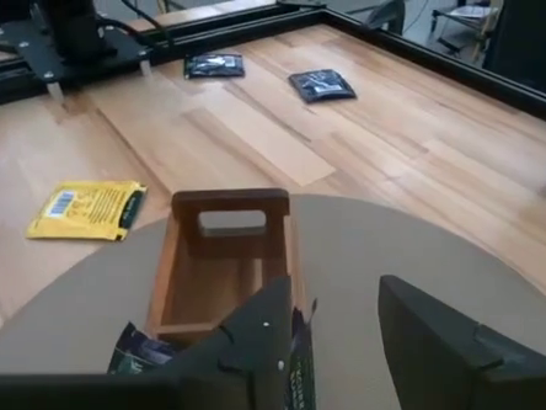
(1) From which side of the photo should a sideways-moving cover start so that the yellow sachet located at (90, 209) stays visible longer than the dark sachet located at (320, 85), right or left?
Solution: Right.
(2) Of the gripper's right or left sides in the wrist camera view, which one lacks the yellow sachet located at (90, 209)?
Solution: Right.
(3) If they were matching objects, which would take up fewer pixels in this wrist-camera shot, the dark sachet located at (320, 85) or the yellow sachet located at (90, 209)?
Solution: The dark sachet.
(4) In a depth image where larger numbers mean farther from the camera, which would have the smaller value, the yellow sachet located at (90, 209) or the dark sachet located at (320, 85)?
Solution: The yellow sachet.
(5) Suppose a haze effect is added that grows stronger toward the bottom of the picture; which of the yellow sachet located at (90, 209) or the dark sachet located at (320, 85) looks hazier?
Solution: The yellow sachet.
